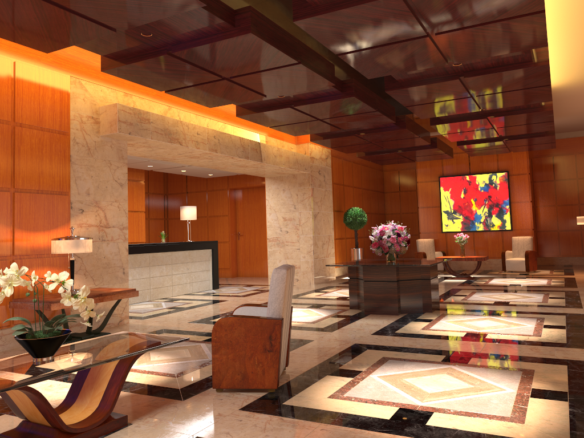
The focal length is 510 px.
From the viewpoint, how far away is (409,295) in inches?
297

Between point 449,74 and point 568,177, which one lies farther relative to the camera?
point 568,177

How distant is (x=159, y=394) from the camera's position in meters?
3.99

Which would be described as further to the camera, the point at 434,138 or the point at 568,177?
the point at 568,177

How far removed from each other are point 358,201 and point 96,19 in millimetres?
12348

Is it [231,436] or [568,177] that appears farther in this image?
[568,177]

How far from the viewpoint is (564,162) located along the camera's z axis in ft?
52.4

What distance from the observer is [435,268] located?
25.9ft

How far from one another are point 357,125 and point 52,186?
5542mm

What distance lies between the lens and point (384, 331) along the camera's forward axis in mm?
6252

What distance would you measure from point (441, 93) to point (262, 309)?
15.5 ft

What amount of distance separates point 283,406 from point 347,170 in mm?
12298

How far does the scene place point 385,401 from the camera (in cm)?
365

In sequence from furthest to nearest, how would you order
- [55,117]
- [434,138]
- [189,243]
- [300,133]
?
[434,138], [189,243], [300,133], [55,117]

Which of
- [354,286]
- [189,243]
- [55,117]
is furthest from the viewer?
[189,243]

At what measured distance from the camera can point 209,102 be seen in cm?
770

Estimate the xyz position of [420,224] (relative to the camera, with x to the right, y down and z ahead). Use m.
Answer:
(4.02, 0.82, 15.88)

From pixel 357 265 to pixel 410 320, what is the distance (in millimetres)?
1123

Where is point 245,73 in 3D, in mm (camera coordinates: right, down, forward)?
(-597, -1604, 6489)

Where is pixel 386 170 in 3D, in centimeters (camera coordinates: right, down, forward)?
(351, -106, 1877)

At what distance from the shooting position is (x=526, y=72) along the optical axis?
265 inches

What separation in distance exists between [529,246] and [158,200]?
11051 millimetres

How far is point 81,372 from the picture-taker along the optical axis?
141 inches
